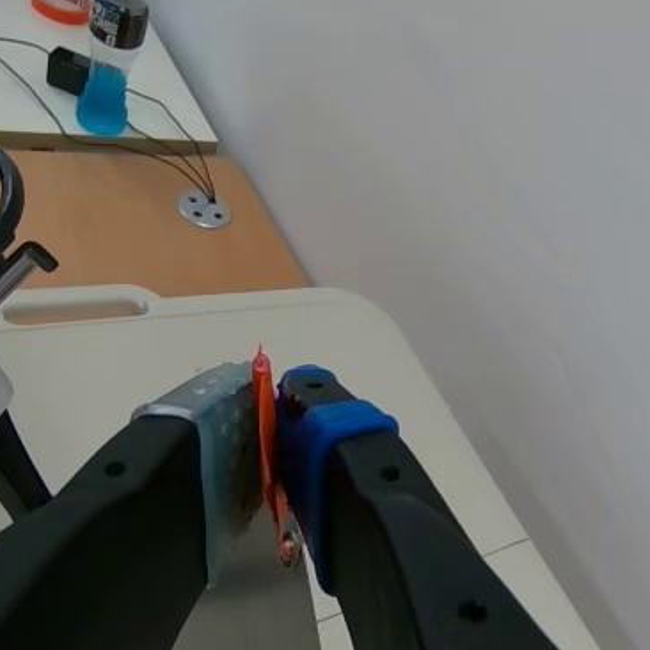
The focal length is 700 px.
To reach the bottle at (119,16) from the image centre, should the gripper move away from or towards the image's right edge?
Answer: away from
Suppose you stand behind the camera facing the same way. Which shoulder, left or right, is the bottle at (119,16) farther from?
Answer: right
